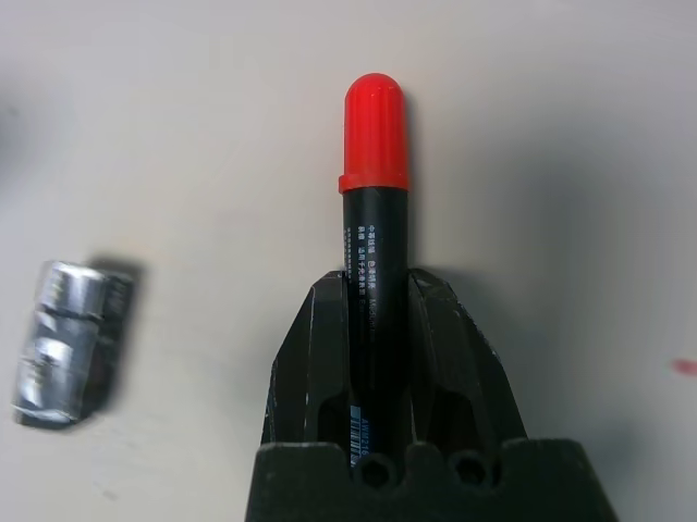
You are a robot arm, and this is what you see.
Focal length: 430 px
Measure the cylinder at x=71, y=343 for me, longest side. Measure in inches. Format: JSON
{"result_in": 1.7}
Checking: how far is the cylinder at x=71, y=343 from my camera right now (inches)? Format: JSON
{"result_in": 4.4}
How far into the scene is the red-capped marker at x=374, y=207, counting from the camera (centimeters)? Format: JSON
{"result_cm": 11.0}
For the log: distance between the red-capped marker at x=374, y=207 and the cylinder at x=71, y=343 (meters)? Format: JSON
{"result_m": 0.087}
